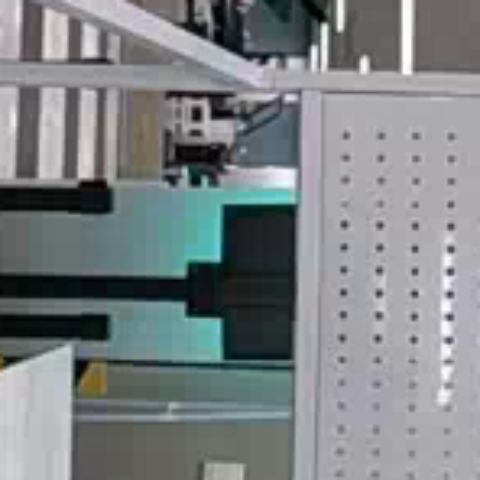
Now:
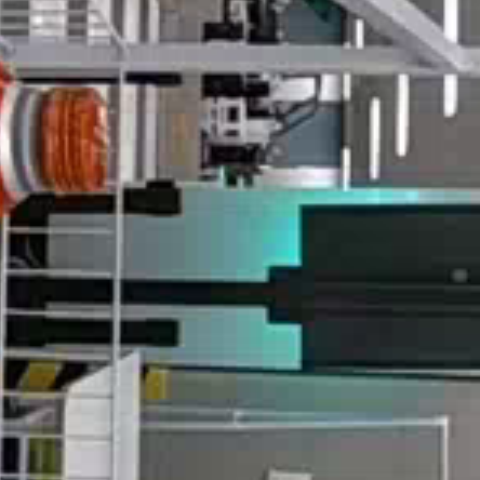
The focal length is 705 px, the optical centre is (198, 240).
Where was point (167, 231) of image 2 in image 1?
[101, 229]
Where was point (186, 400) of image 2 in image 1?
[123, 393]
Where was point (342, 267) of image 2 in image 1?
[260, 264]
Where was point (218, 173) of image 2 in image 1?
[182, 172]
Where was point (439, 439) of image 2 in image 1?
hidden
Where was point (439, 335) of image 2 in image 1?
hidden
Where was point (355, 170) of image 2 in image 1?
hidden
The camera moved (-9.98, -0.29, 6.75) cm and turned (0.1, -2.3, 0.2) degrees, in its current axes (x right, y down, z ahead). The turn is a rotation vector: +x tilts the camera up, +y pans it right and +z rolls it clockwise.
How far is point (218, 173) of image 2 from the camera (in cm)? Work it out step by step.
Match in image 1: (182, 172)
Lens distortion: small
Without the rotation = (182, 172) rotated by (-0.1, 2.3, -0.2) degrees = (210, 173)
Shift in x = 210 - 218 = -8 px, too small to triangulate
Depth by eye: about 841.2 cm
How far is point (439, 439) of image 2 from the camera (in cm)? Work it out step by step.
Match in image 1: hidden, so can't triangulate
Depth by eye: about 196.1 cm
